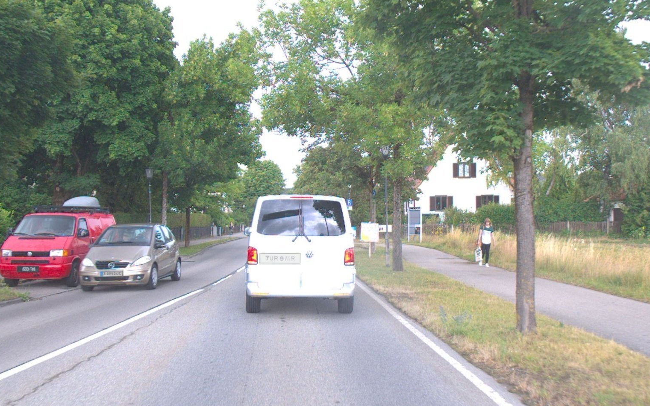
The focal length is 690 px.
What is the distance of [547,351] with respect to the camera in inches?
313

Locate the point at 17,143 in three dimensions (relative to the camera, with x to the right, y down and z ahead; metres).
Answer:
(-6.52, -1.21, 14.53)

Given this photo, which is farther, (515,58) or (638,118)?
(638,118)

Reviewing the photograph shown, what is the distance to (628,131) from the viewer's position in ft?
168

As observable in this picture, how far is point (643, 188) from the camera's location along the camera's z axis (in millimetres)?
51455

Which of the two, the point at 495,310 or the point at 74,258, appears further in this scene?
the point at 74,258

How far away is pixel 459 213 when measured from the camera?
53316 mm

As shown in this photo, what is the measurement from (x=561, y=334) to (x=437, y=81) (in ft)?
12.0

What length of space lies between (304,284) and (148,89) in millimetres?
23614

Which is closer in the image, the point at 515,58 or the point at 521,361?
the point at 521,361

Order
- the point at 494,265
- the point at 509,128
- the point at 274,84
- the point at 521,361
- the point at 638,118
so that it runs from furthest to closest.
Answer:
the point at 638,118, the point at 494,265, the point at 274,84, the point at 509,128, the point at 521,361

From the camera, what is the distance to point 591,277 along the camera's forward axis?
17986 millimetres

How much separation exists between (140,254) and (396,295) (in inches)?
256

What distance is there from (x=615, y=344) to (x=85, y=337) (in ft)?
22.8

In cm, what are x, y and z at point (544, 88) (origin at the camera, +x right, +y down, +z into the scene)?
(302, -150, 957)

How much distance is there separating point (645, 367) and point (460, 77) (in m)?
4.12

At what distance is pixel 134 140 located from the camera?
105ft

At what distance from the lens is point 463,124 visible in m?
9.19

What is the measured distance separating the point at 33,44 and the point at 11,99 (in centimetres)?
133

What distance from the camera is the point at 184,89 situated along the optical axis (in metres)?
33.1

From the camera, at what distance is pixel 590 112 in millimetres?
9531

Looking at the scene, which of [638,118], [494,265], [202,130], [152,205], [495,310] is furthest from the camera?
[638,118]

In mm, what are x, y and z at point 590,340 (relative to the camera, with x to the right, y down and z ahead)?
(3403, 1681, 8864)
